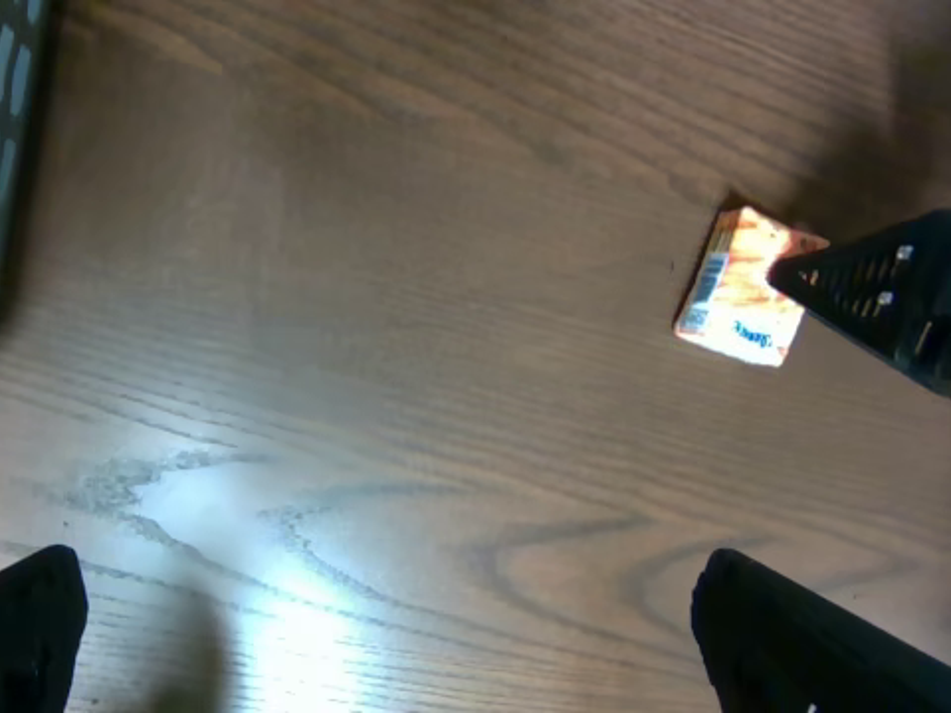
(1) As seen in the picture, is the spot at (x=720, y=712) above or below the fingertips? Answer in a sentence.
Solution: The spot at (x=720, y=712) appears below the fingertips in the picture.
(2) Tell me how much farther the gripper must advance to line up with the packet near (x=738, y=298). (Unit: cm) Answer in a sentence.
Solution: Counting only the direction the gripper points, the packet near (x=738, y=298) is ahead of the jaw tips by 25.0 centimeters.
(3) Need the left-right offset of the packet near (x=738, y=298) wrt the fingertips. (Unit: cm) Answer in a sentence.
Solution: To line the gripper up with the packet near (x=738, y=298), it needs to move 18.8 centimeters right.
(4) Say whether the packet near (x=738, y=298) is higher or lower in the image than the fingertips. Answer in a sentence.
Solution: The packet near (x=738, y=298) is higher in the image.
